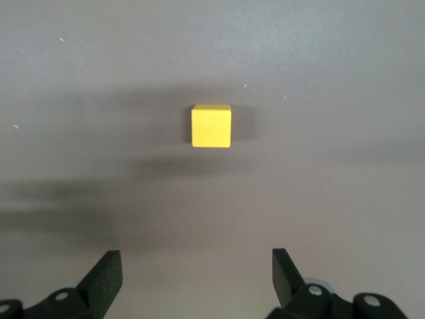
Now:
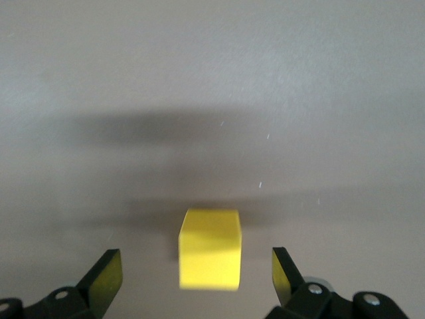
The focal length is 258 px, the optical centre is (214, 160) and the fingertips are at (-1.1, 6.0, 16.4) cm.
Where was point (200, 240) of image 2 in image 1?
[205, 116]
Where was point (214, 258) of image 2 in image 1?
[214, 124]
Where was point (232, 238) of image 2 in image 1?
[225, 110]
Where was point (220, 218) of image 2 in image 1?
[218, 107]
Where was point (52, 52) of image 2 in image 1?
out of view
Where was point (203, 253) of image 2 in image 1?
[207, 122]
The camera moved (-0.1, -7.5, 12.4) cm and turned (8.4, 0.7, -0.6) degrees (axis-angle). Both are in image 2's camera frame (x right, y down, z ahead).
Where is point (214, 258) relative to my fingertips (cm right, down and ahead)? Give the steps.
Same point in image 1: (214, 124)
Lens distortion: small
With the camera's turn undone = (214, 124) rotated by (-8.4, -0.7, 0.6) degrees = (211, 162)
Parallax in y = 162 − 258 = -96 px
Pixels from centre = 162 − 160 = 2 px
Depth = (focal length × move down − pixels from centre × move ahead) / parallax = (258 × (-7.5) − 2 × 12.4) / (-96) = (-1935 − 24.8) / (-96) = -1959.8 / (-96) = 20.4 cm
Right of the camera = (x − centre x) × depth / focal length = (214 − 214) × 20.4 / 258 = 0.0 cm
Down from the camera = (y − centre y) × depth / focal length = (258 − 160) × 20.4 / 258 = 7.7 cm
From the fingertips = (right, down, depth) − fingertips = (0.0, 7.7, 20.4) − (-1.1, 6.0, 16.4) = (1.1, 1.7, 4.0) cm
Between the fingers? no
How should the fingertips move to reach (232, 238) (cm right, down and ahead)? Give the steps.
Same point in image 1: (225, 110)
Lens distortion: small
With the camera's turn undone = (225, 110) rotated by (-8.4, -0.7, 0.6) degrees = (222, 149)
Parallax in y = 149 − 238 = -89 px
Pixels from centre = 149 − 160 = -11 px
Depth = (focal length × move down − pixels from centre × move ahead) / parallax = (258 × (-7.5) − (-11) × 12.4) / (-89) = (-1935 − (-136.4)) / (-89) = -1798.6 / (-89) = 20.2 cm
Right of the camera = (x − centre x) × depth / focal length = (232 − 214) × 20.2 / 258 = 1.4 cm
Down from the camera = (y − centre y) × depth / focal length = (238 − 160) × 20.2 / 258 = 6.1 cm
From the fingertips = (right, down, depth) − fingertips = (1.4, 6.1, 20.2) − (-1.1, 6.0, 16.4) = (2.5, 0.1, 3.8) cm
Between the fingers? no
